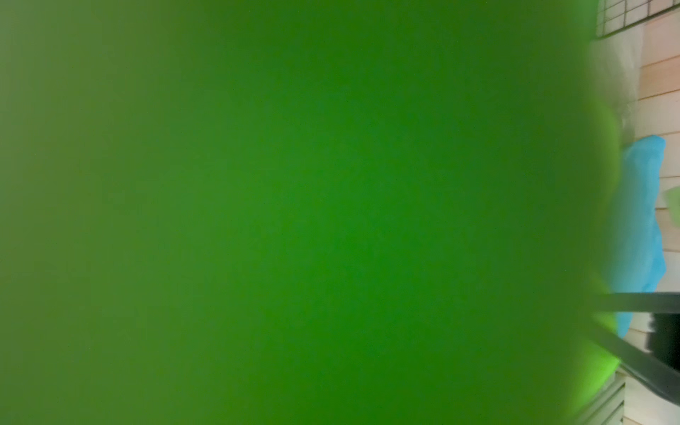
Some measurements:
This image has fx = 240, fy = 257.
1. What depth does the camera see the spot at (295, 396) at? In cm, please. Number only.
9.0
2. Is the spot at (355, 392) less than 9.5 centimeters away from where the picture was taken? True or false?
True.
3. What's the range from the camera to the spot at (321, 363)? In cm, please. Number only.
9.7
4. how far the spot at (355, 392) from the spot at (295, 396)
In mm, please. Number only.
36
